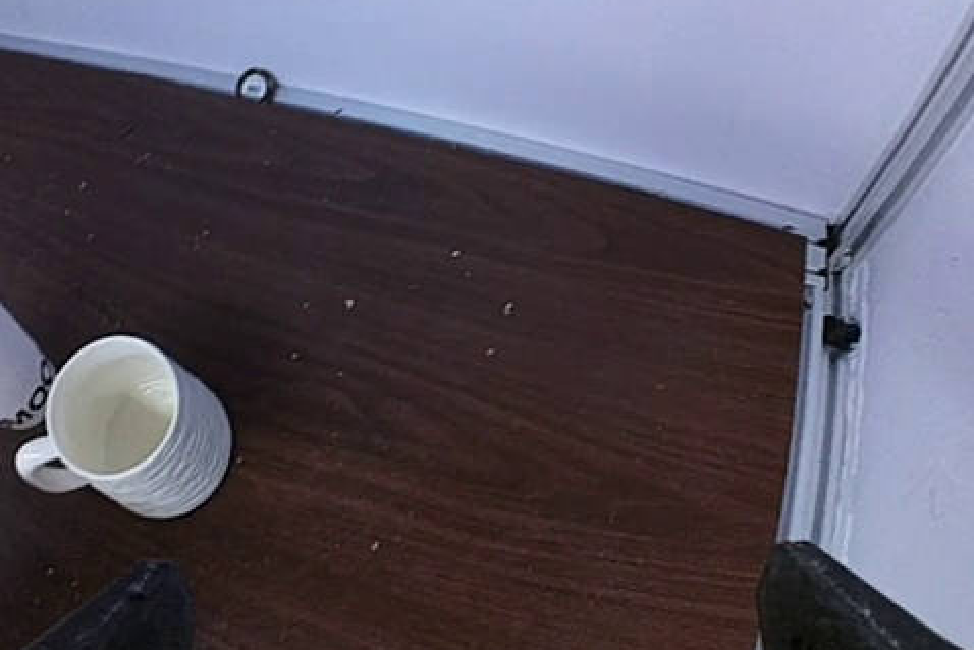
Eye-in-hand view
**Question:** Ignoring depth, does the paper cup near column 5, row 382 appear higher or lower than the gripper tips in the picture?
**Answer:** higher

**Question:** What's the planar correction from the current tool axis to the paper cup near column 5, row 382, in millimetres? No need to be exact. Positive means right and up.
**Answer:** [-305, -156]

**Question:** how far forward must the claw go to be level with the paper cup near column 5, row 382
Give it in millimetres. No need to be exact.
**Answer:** 241

